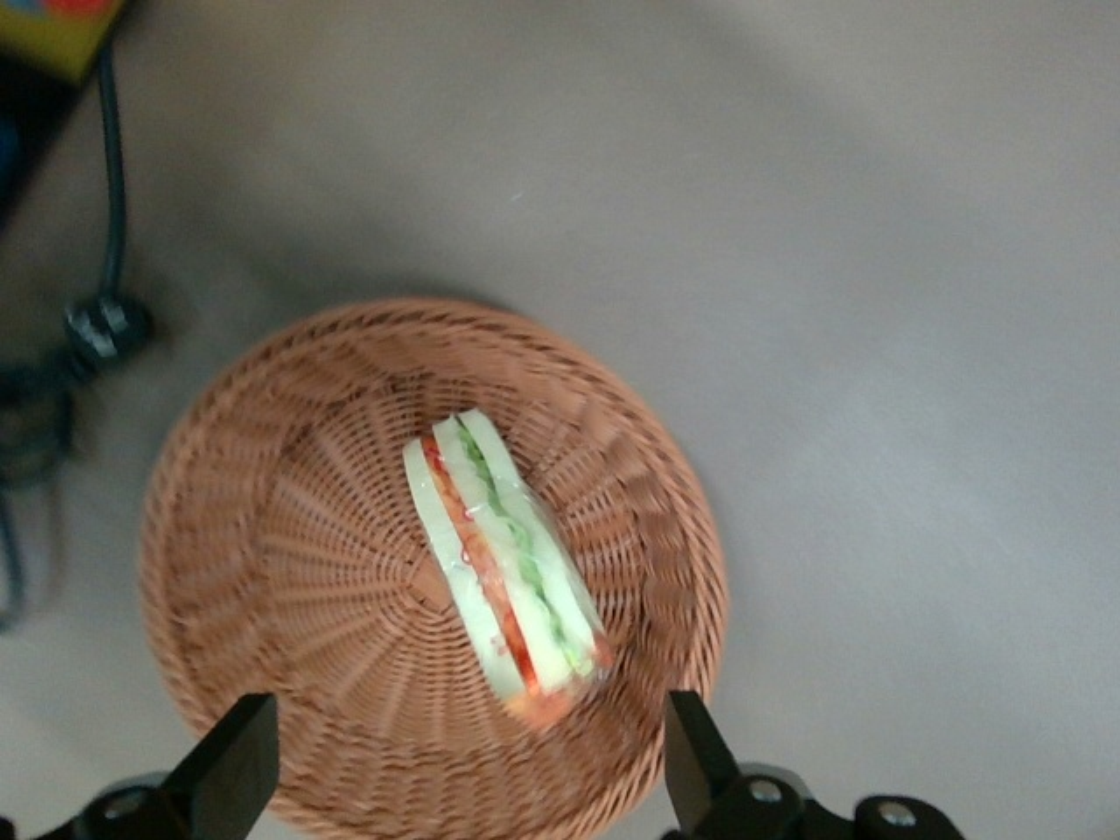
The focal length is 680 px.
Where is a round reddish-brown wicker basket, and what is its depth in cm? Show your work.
Position in the image: (263, 524)
Opposite edges: (140, 569), (723, 569)
Size in the image = 723 - 140 = 583 px
Actual size ~ 27.9 cm
Distance = focal length * actual size / size in the image = 680 * 27.9 / 583 = 32.5 cm
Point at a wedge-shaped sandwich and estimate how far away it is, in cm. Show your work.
Position in the image: (506, 562)
Opposite edges: (447, 419), (568, 708)
Size in the image = sqrt((568 - 447)**2 + (708 - 419)**2) = 313 px
Actual size ~ 14.5 cm
Distance = focal length * actual size / size in the image = 680 * 14.5 / 313 = 31.5 cm
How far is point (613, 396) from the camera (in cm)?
31.3
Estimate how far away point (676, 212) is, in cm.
35.2
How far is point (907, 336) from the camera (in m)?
0.35
